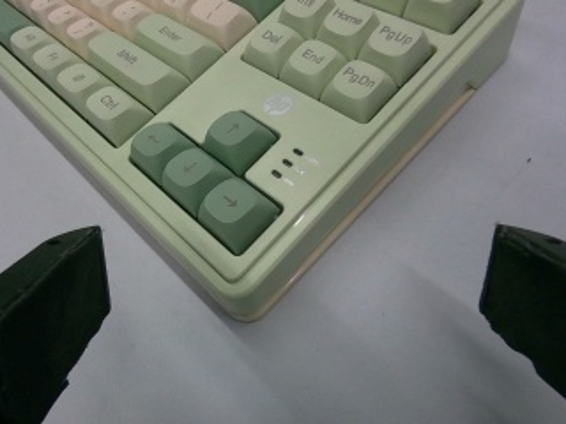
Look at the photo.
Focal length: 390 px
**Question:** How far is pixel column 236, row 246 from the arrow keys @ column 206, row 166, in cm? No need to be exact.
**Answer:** Approx. 3 cm.

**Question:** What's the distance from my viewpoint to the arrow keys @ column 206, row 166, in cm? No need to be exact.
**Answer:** Approx. 11 cm.

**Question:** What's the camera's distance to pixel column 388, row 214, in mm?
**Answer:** Approx. 132 mm.

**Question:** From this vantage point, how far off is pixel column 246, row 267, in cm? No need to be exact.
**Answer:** Approx. 10 cm.

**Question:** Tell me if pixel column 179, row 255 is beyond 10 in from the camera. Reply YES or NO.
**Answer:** NO.

